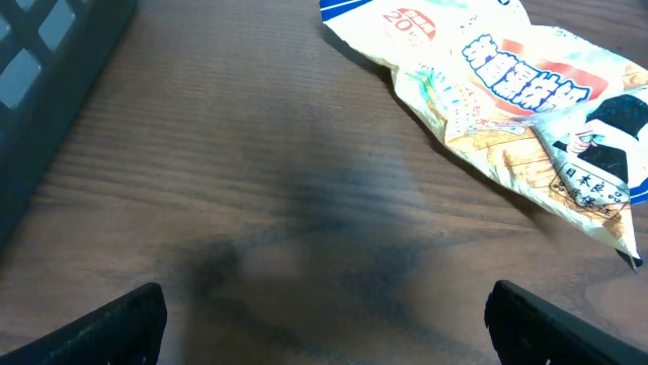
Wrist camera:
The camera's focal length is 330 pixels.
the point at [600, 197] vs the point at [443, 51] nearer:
point at [600, 197]
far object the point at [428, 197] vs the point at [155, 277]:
point at [428, 197]
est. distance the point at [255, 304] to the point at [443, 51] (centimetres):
18.1
